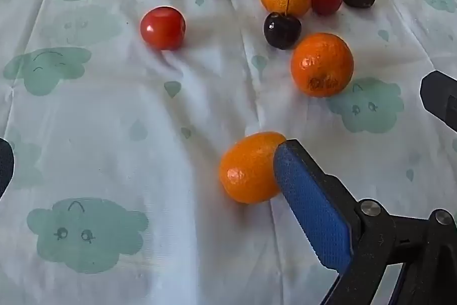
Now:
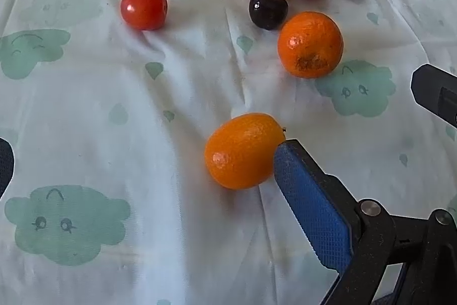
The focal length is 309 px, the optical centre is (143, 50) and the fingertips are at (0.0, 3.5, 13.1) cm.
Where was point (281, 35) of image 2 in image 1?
[294, 55]
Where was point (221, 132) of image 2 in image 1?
[236, 149]
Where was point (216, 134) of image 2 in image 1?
[231, 152]
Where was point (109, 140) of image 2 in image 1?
[128, 155]
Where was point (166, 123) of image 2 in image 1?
[183, 140]
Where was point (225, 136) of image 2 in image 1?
[239, 153]
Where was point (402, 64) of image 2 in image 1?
[411, 81]
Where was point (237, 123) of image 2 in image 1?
[250, 141]
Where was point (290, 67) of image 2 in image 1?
[302, 86]
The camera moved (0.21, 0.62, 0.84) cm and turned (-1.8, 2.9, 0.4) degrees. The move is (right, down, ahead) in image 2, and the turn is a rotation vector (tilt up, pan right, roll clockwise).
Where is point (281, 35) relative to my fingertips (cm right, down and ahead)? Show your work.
Same point in image 1: (294, 55)
Lens distortion: too large to triangulate
Depth by eye ≈ 17.2 cm
Right of the camera ≈ 8.2 cm
Down from the camera ≈ -0.9 cm
Offset = (right, down, depth) - fingertips = (8.2, -0.9, 17.2) - (0.0, 3.5, 13.1) = (8.2, -4.4, 4.1) cm
Between the fingers? no
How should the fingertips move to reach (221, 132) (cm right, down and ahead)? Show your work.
Same point in image 1: (236, 149)
Lens distortion: too large to triangulate
Depth by eye ≈ 14.0 cm
Right of the camera ≈ 3.7 cm
Down from the camera ≈ 3.9 cm
Offset = (right, down, depth) - fingertips = (3.7, 3.9, 14.0) - (0.0, 3.5, 13.1) = (3.7, 0.4, 0.9) cm
Between the fingers? maybe
